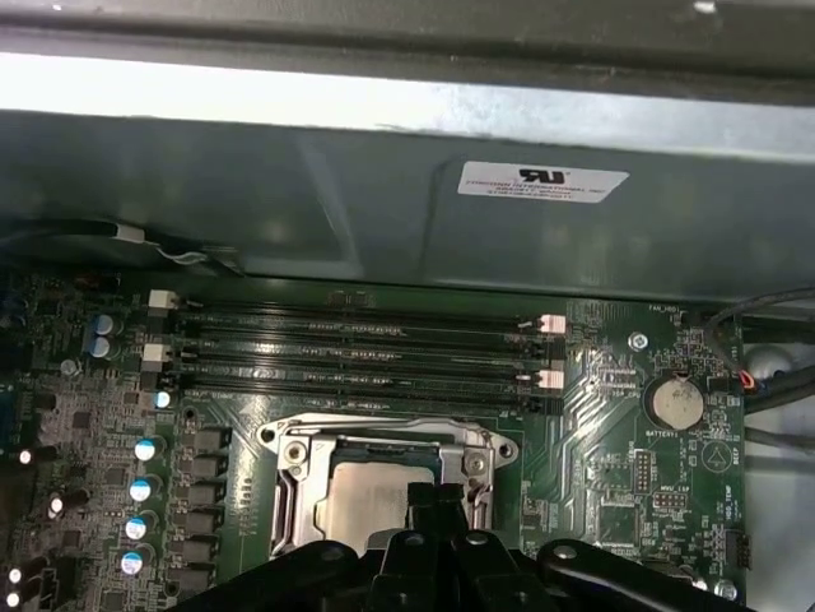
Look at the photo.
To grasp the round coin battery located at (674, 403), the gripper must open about 23 mm.
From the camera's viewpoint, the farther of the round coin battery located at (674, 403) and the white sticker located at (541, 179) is the round coin battery.
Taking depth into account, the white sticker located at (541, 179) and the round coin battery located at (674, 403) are 141 mm apart.
